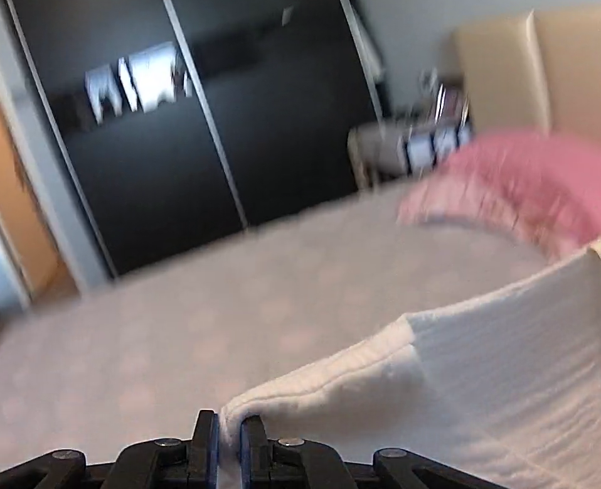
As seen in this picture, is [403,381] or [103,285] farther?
[103,285]

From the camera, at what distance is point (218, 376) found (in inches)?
33.02

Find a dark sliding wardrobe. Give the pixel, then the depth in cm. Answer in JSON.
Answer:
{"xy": [179, 80], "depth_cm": 218.6}

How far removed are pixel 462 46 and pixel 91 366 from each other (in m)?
1.624

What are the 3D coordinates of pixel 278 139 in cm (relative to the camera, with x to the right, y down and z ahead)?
(-10.5, -54.1, 238.0)

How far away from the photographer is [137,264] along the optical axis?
235.9 centimetres

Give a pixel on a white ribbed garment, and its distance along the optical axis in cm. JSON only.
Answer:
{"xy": [543, 368], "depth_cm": 17.1}

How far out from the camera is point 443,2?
1.754m

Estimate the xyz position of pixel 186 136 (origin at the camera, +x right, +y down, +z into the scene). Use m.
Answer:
(-0.553, -0.551, 2.264)

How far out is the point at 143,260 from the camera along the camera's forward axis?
2357mm

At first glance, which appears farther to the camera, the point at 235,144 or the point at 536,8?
the point at 235,144

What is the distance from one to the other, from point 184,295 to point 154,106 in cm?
131.7

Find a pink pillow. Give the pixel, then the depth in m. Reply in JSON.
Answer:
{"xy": [543, 193], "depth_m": 0.952}

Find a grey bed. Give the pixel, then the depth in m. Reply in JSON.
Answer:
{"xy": [167, 343], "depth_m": 1.005}

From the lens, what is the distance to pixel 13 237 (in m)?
3.183

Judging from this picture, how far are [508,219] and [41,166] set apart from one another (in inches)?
80.18

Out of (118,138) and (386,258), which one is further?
(118,138)

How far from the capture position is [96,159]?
2.173 metres

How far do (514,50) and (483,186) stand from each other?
22.46 inches

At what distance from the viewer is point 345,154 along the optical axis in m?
2.478

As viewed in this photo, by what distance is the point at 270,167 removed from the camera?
94.58 inches
